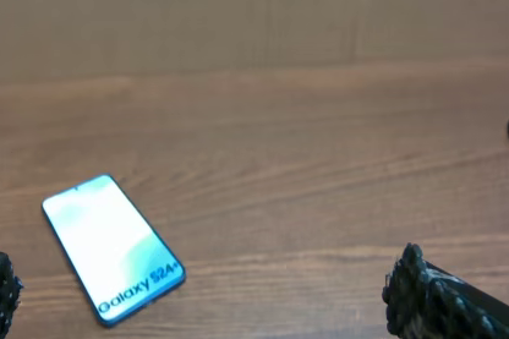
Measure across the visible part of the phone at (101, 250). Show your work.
Actual size ≈ 7.3 cm
Edge pixels: (72, 265), (151, 226)
Apparent size = √((151 − 72)² + (265 − 226)²) = 88 px
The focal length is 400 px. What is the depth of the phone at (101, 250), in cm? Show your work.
Depth = focal length × actual size / apparent size = 400 × 7.3 / 88 = 33.2 cm
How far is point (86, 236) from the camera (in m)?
0.355
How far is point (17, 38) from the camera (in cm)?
58.7
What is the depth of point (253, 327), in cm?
29.1
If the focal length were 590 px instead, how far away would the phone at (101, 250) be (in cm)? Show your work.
Depth = focal length × actual size / apparent size = 590 × 7.3 / 88 = 48.9 cm
